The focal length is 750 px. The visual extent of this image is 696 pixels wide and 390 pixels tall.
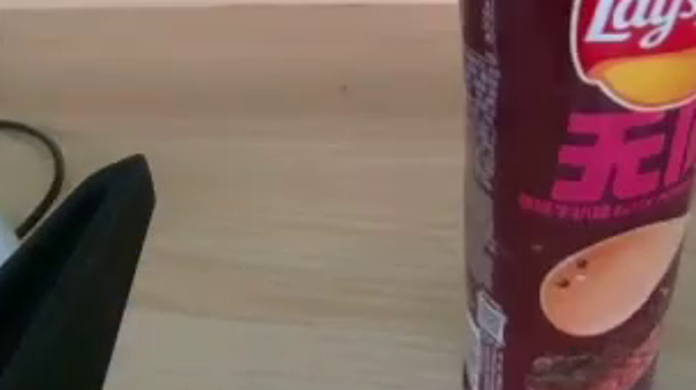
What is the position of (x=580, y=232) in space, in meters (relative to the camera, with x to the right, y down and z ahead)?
(0.058, 0.010, 0.185)

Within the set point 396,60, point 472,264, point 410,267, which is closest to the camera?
point 472,264

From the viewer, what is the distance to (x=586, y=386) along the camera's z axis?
0.219 metres

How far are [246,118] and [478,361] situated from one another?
0.231 m

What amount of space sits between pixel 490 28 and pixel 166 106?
0.317m

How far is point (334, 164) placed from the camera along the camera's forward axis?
1.224 feet

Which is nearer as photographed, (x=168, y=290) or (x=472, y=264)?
(x=472, y=264)

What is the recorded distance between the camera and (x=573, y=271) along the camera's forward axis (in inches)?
7.62

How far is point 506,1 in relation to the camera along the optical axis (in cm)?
15.9

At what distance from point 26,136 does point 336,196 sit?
210 mm

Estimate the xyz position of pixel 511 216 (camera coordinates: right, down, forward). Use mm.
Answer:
(42, 6, 192)

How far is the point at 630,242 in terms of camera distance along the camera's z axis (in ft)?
0.615

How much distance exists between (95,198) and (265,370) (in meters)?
0.184

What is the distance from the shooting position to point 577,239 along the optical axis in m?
0.186

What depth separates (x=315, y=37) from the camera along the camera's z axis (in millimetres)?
496

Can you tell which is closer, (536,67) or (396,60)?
(536,67)

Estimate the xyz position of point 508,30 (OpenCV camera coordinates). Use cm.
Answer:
(3.5, -3.6, 16.2)

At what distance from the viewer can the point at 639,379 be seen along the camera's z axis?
0.750ft

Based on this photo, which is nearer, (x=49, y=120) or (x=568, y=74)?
(x=568, y=74)

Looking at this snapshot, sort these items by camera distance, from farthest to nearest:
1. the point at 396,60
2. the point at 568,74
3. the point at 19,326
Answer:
the point at 396,60
the point at 568,74
the point at 19,326

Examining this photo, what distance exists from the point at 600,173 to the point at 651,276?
0.044 meters

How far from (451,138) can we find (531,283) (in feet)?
0.608

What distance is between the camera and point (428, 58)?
0.447 metres
